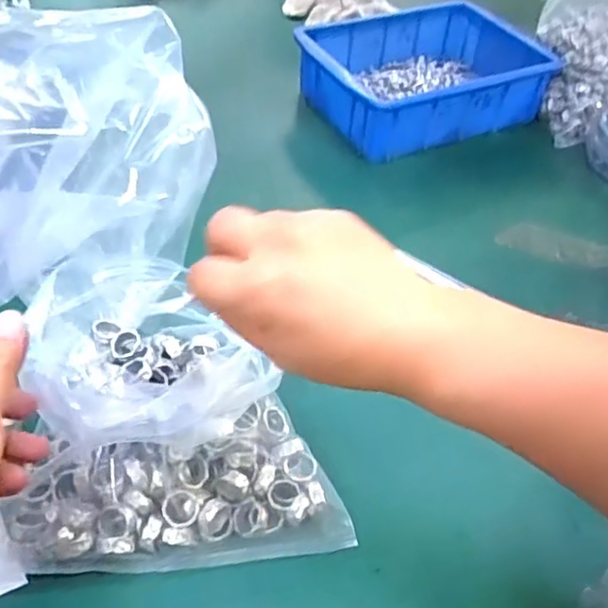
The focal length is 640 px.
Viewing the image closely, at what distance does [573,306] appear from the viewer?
52.5 centimetres

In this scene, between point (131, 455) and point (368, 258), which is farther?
point (131, 455)

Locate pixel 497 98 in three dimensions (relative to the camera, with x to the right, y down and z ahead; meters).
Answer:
(0.199, -0.211, 0.657)

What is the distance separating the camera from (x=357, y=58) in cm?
72.2

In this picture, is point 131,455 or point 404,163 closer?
point 131,455

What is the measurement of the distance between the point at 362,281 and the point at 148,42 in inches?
9.50

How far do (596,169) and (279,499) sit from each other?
48.7 centimetres

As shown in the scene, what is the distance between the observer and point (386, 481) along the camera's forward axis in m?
0.395

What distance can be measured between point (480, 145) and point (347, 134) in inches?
5.63

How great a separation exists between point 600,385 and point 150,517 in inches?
9.56

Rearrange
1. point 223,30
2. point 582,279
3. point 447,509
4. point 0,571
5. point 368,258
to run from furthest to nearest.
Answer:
1. point 223,30
2. point 582,279
3. point 447,509
4. point 0,571
5. point 368,258

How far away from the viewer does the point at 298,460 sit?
15.45 inches

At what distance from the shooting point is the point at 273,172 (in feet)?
2.055

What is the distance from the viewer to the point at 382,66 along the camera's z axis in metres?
0.746

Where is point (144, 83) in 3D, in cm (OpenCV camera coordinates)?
(-9.9, -13.7, 39.9)

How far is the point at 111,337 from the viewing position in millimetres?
414

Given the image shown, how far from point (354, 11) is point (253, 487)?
67.6 centimetres

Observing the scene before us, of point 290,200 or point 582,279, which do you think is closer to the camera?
point 582,279

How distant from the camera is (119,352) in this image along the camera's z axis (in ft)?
1.348

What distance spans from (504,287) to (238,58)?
1.450 feet

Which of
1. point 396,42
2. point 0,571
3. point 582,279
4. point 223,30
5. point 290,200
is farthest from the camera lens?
point 223,30

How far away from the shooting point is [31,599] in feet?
1.133

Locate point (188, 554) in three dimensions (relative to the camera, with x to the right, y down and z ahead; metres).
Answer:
(-0.064, 0.139, 0.353)
